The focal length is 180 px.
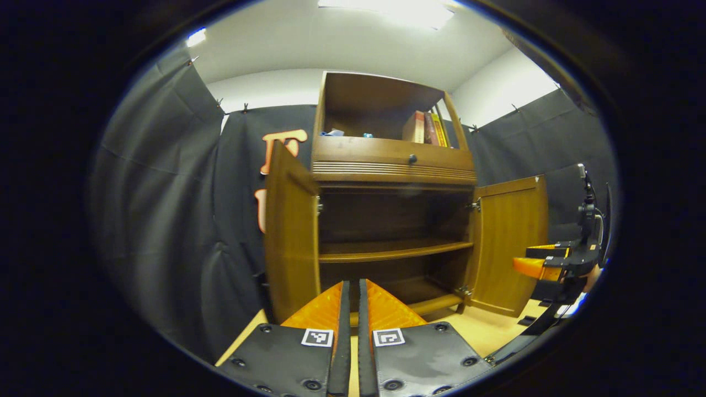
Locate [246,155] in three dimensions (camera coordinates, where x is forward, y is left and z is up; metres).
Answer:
(0.912, 0.647, 0.319)

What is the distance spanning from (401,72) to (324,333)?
2652 mm

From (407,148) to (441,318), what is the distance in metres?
0.740

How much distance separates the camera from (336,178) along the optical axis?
1.522ft

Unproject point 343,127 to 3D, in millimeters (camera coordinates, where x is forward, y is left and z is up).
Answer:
(884, 46, 457)

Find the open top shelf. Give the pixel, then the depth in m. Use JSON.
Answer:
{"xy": [380, 132], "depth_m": 0.910}

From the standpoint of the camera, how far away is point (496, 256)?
1.349 ft

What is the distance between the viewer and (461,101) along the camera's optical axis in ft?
5.480

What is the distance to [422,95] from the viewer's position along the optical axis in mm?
681

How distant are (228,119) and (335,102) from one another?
2.633 feet

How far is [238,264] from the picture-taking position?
838 mm

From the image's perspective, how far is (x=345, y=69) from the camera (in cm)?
170.5

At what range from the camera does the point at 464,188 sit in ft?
1.732

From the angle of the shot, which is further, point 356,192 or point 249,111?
point 249,111

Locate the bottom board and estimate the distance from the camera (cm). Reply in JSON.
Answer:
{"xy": [424, 289], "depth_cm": 68.0}

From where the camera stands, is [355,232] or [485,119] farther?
[485,119]

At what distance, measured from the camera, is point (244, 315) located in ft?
2.332

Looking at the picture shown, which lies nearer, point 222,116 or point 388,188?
point 388,188

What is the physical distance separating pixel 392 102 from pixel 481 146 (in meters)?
1.012
